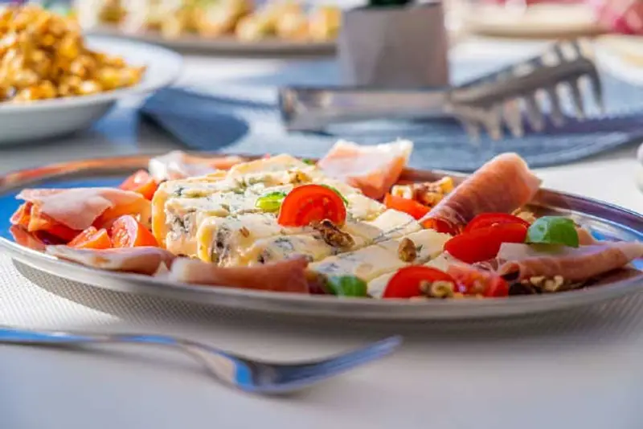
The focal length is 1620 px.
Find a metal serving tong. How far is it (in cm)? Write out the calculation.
Position in the image: (460, 100)
Endpoints: (281, 112), (599, 83)
Size in the image = sqrt((599 - 281)^2 + (112 - 83)^2) = 319 px
Physical size ≈ 21.8 cm
Distance = focal length * physical size / size in the image = 1620 * 21.8 / 319 = 110.7 cm
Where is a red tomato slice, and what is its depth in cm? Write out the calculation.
Position in the image: (485, 242)
Endpoints: (448, 252), (526, 229)
Size in the image = sqrt((526 - 448)^2 + (252 - 229)^2) = 81 px
Physical size ≈ 3.6 cm
Distance = focal length * physical size / size in the image = 1620 * 3.6 / 81 = 72.0 cm
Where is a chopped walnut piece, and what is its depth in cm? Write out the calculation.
Position in the image: (425, 191)
Endpoints: (391, 193), (452, 189)
Size in the image = sqrt((452 - 391)^2 + (193 - 189)^2) = 61 px
Physical size ≈ 3.1 cm
Distance = focal length * physical size / size in the image = 1620 * 3.1 / 61 = 82.3 cm
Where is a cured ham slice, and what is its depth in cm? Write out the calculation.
Position in the image: (245, 275)
Endpoints: (169, 271), (305, 278)
Size in the image = sqrt((305 - 169)^2 + (278 - 271)^2) = 136 px
Physical size ≈ 5.6 cm
Distance = focal length * physical size / size in the image = 1620 * 5.6 / 136 = 66.7 cm
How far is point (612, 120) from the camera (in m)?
1.132
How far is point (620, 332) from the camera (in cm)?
68.3
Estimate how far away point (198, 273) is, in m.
0.673
